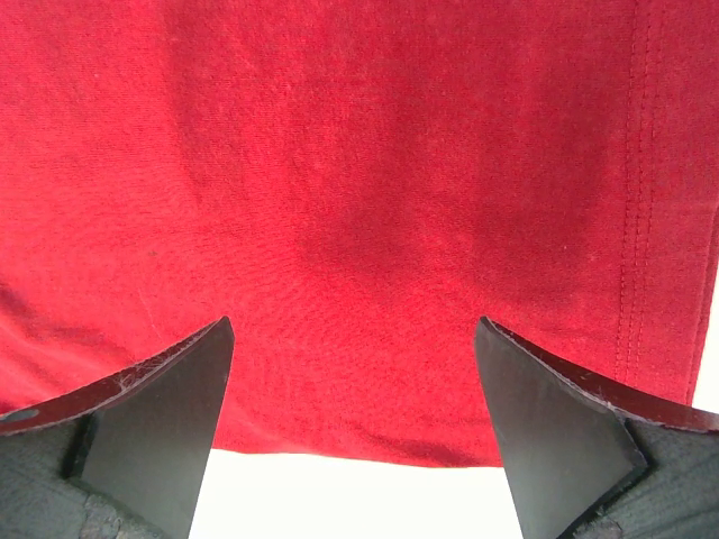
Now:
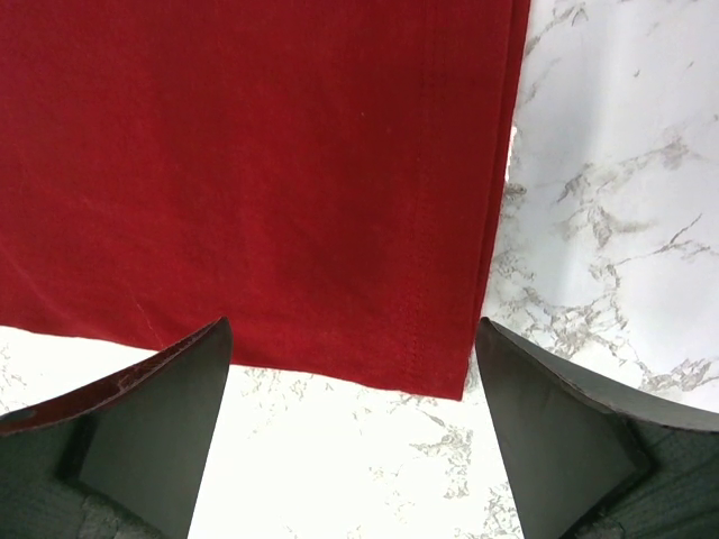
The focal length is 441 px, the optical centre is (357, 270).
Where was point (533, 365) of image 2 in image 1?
on the gripper
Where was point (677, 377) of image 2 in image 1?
hidden
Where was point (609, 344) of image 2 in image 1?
hidden
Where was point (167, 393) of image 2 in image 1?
on the gripper
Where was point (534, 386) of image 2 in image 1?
on the gripper
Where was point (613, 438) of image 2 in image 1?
on the gripper
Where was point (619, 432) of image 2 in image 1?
on the gripper
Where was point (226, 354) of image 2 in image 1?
on the gripper
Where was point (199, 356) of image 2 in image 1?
on the gripper
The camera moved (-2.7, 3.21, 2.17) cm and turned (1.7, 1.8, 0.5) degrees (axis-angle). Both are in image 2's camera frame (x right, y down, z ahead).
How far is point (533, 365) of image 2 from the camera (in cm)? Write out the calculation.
In image 1: it moves with the camera, so can't triangulate
Estimated depth ~ 10.2 cm
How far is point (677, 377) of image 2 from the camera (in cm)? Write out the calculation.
In image 1: hidden, so can't triangulate
Estimated depth ~ 16.2 cm
